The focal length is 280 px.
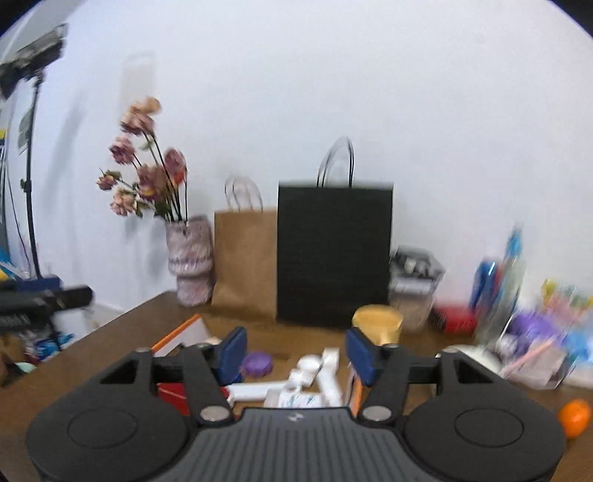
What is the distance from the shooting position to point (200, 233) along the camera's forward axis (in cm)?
71.3

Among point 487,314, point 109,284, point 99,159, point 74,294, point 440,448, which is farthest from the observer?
point 109,284

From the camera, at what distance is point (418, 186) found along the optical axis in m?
0.604

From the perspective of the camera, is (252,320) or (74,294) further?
(252,320)

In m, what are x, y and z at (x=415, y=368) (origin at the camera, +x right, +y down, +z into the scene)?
(0.040, 0.034, 0.083)

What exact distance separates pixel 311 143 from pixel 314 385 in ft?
1.810

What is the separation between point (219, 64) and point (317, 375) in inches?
33.84

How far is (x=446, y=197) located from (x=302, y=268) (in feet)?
1.301

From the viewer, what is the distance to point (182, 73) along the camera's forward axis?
67.5cm

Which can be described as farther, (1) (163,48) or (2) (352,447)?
(1) (163,48)

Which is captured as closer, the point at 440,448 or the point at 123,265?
the point at 440,448

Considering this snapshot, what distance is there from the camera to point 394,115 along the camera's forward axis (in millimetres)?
570

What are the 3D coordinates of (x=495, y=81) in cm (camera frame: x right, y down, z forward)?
(51.7, -48.4, 45.2)

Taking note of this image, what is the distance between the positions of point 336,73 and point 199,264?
2.054ft

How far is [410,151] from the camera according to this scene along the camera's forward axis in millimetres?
586

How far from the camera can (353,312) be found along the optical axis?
610 millimetres

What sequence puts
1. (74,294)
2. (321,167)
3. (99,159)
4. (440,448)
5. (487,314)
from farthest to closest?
(99,159) → (321,167) → (487,314) → (74,294) → (440,448)

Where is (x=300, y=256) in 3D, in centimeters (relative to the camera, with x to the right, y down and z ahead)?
(0.7, -2.3, 61.9)

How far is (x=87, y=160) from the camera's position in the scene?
34.76 inches

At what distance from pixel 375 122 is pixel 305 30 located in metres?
0.346

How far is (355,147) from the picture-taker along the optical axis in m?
0.621

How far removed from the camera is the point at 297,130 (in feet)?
2.115

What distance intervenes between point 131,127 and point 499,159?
844 mm
